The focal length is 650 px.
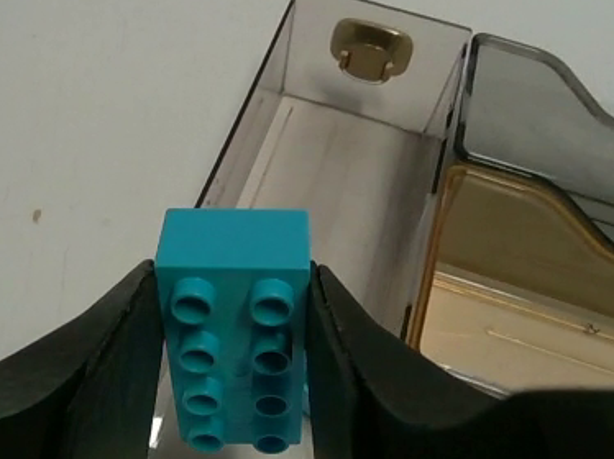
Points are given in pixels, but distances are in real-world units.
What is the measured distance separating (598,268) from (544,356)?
42 millimetres

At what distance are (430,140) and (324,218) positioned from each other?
7.1 centimetres

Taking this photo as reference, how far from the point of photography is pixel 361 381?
83 millimetres

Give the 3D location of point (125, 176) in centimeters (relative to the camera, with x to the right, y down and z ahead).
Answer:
(-8.3, -2.4, 28.8)

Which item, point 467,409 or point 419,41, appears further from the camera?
point 419,41

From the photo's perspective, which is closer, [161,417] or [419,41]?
[161,417]

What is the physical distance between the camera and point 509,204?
0.782 feet

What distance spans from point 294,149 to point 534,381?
0.478ft

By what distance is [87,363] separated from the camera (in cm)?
8.8

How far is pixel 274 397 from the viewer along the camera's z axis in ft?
0.48

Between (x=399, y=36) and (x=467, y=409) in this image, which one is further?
(x=399, y=36)

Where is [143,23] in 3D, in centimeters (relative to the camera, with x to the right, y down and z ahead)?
(-9.0, -11.4, 34.5)

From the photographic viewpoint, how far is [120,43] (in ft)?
1.10

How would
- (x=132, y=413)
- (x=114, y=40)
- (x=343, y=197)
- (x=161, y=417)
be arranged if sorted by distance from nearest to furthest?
(x=132, y=413)
(x=161, y=417)
(x=343, y=197)
(x=114, y=40)

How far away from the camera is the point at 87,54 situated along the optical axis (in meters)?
0.33

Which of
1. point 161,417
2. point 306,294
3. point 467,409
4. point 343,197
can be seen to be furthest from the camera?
point 343,197

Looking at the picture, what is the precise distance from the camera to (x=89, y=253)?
26.5 cm

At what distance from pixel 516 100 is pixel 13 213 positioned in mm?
228

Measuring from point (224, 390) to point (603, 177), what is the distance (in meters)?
0.24

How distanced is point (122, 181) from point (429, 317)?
14.7 centimetres

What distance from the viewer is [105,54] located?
1.075ft

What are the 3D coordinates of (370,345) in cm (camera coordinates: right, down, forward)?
(0.9, 1.7, 9.8)

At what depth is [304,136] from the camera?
0.32m
